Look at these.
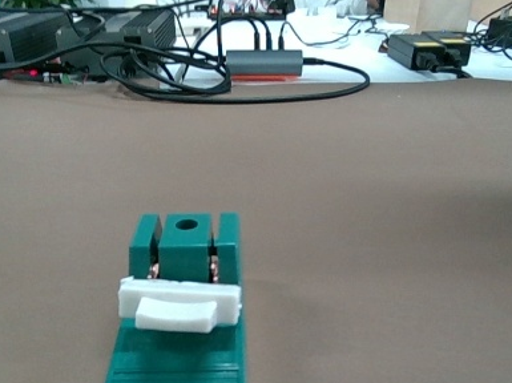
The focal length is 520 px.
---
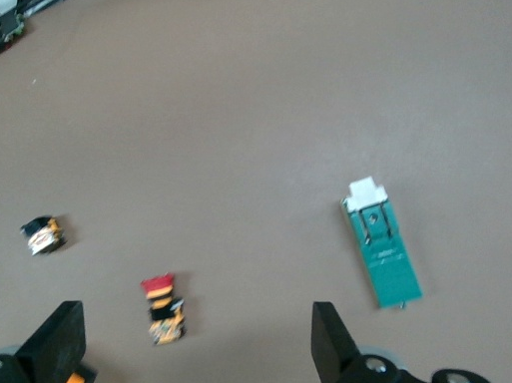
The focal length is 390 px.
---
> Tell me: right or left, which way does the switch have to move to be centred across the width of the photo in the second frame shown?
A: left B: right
A
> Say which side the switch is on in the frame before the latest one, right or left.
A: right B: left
B
